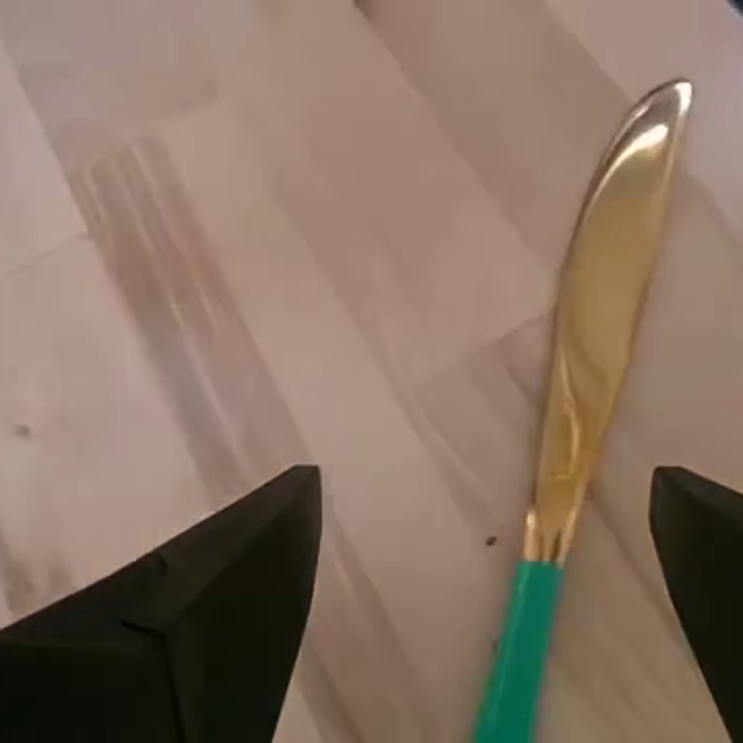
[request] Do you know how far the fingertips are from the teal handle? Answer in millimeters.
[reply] 39 mm
